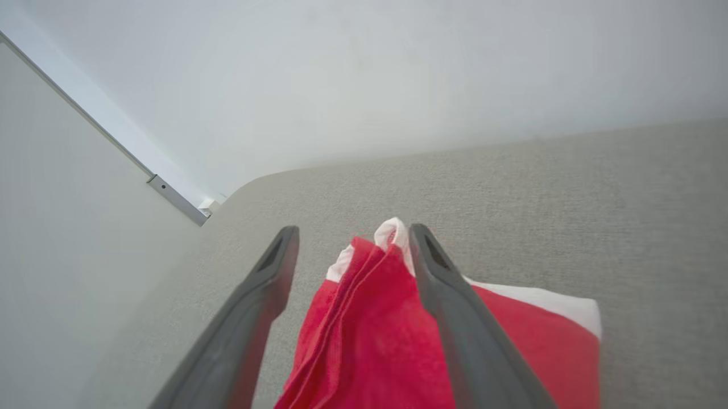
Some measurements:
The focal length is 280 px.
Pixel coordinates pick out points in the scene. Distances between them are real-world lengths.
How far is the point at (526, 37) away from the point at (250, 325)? Approximately 44.5 centimetres
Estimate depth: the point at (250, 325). Approximately 6.9 centimetres
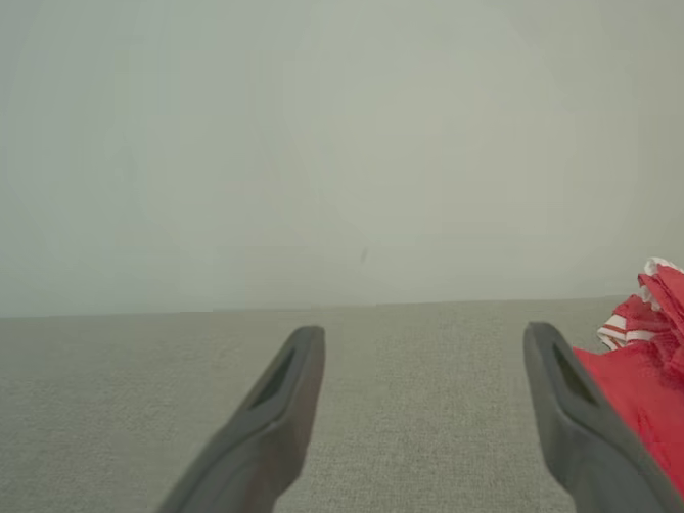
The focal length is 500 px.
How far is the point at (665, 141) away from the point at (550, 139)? Approximately 12.4 centimetres
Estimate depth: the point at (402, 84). Approximately 56.3 centimetres
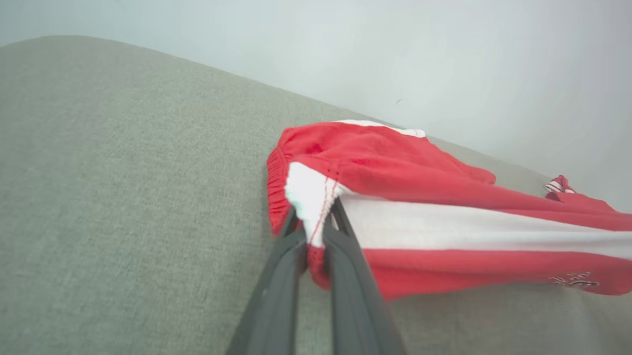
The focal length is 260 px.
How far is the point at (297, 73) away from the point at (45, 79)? Approximately 41.1 centimetres
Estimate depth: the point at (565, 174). Approximately 75.4 centimetres
